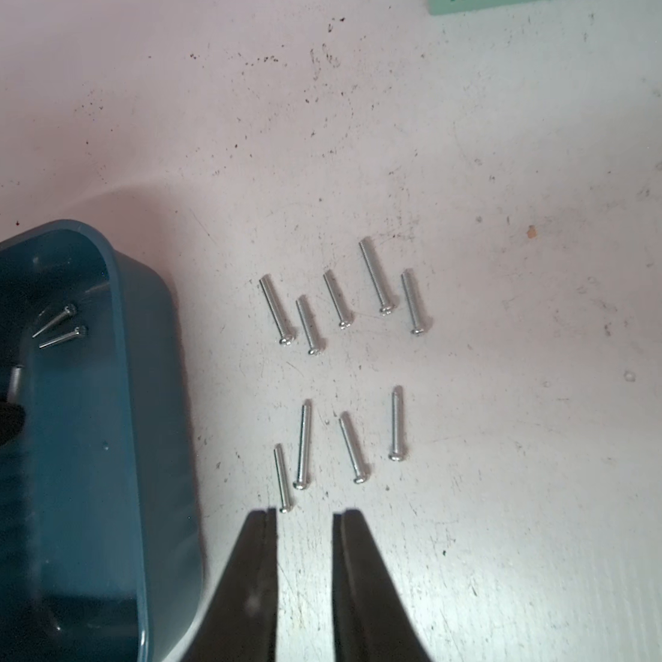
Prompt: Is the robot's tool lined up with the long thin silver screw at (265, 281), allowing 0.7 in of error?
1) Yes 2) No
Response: 2

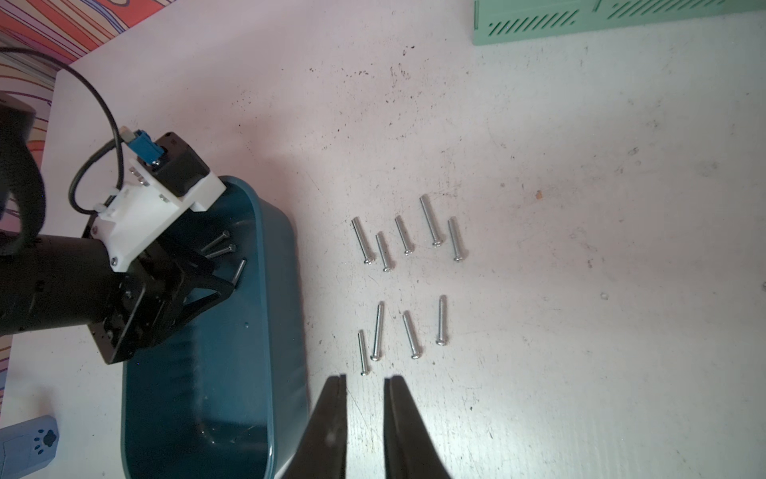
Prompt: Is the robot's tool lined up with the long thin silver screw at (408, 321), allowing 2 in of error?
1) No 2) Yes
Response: 1

